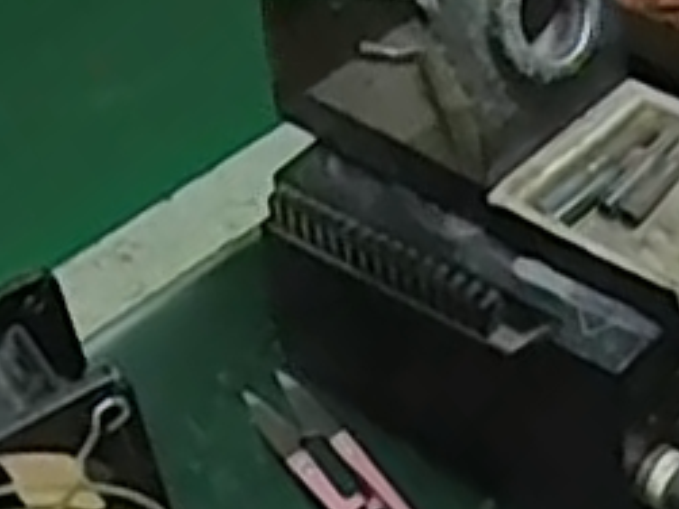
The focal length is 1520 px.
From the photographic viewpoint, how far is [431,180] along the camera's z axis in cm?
46.3

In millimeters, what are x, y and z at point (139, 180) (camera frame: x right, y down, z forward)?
(-111, -41, 847)

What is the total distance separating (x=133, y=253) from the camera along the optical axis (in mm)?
570

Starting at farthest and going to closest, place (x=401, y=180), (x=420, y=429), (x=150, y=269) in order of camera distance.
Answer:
(x=150, y=269), (x=420, y=429), (x=401, y=180)

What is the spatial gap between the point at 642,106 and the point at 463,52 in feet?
0.235

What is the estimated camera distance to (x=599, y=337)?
0.410 meters

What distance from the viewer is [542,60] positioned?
0.425m

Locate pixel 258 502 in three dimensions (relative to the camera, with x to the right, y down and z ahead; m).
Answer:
(-0.026, 0.080, 0.494)

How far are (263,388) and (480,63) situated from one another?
0.517 feet

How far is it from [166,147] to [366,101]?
1.132 feet

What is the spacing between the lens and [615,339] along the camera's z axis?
0.411m

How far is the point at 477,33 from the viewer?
1.381 ft

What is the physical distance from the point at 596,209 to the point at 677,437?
7.6cm

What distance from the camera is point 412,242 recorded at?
45.4 cm

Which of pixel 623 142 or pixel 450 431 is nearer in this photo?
pixel 623 142

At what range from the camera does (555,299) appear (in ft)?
1.404

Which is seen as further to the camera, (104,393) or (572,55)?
(572,55)

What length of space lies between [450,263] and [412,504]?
3.45 inches

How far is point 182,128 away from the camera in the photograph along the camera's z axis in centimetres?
84.0

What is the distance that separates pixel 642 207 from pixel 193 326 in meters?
0.187

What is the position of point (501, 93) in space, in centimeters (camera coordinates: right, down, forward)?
(4.6, -4.6, 42.9)

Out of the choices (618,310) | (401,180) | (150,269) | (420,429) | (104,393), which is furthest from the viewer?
(150,269)

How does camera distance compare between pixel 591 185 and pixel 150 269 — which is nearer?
pixel 591 185
